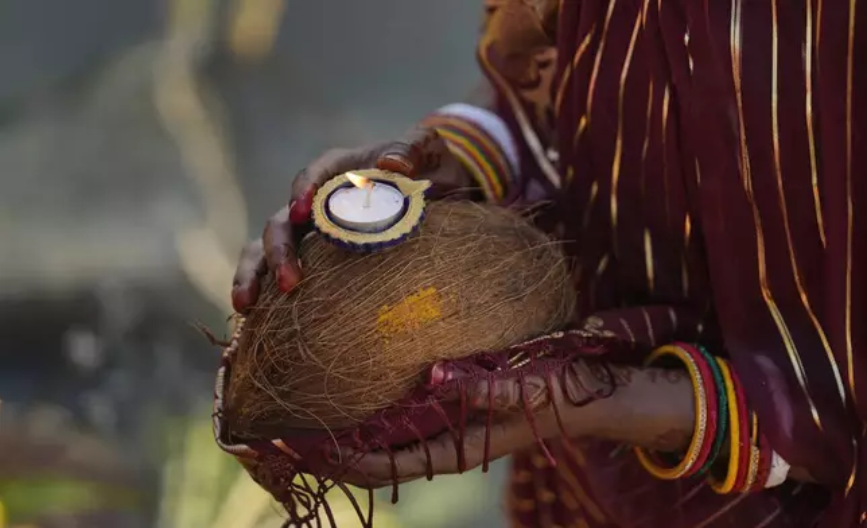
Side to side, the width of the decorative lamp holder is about 5.8 centimeters.
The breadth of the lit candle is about 3.8 centimeters.
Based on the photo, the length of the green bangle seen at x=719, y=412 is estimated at 6.1 centimeters.
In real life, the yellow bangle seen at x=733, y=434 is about 6.6 centimeters long.
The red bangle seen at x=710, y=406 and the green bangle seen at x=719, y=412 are 0.6 centimeters apart.
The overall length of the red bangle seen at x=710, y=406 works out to 6.4 centimeters.
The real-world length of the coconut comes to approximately 18.9 centimeters.
